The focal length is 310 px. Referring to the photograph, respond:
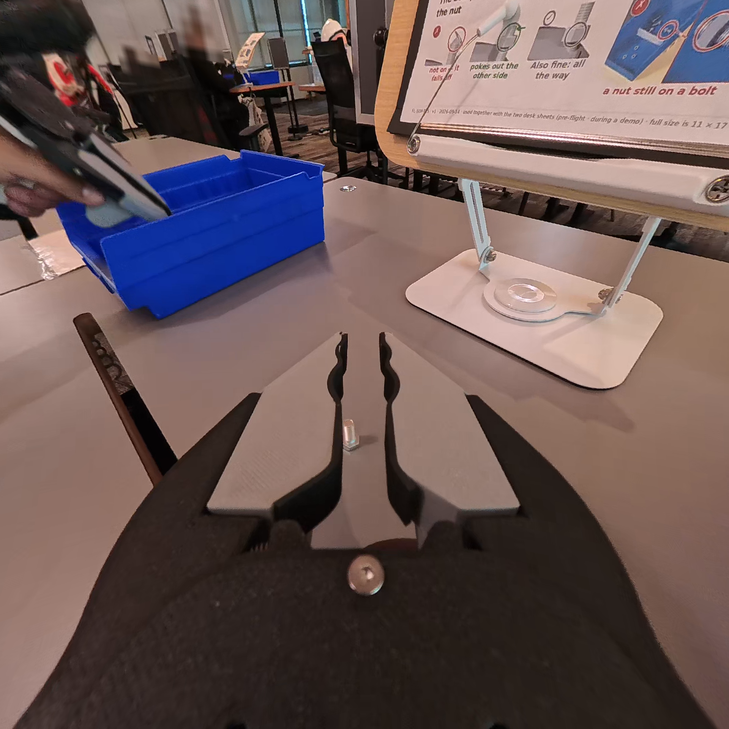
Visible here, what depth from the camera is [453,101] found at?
0.232 meters

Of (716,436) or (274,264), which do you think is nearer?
(716,436)

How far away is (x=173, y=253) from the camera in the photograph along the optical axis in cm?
33.1

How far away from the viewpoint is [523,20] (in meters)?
0.196

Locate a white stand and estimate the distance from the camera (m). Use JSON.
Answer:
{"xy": [532, 316], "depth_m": 0.311}

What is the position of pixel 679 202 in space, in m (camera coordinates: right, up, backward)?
(0.162, 0.083, -0.157)

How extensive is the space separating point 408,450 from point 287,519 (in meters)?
0.032

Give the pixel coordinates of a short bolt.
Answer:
(349, 434)

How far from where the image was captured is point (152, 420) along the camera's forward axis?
0.262m

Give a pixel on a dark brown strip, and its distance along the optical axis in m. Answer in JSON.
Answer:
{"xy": [119, 395], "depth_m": 0.284}

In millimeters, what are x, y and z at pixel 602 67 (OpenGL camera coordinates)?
(136, 169, -174)

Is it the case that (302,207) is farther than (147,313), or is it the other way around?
(302,207)

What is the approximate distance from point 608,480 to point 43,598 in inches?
13.79

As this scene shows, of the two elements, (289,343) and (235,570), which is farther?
(289,343)

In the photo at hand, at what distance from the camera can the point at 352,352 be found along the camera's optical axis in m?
0.302

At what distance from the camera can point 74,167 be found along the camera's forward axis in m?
0.270

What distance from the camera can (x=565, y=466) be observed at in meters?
0.209

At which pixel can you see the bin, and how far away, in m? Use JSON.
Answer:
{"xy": [220, 245], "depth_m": 0.365}

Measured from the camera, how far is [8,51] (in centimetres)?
22.7

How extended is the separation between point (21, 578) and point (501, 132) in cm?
41.8

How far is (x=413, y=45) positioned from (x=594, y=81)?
150 mm
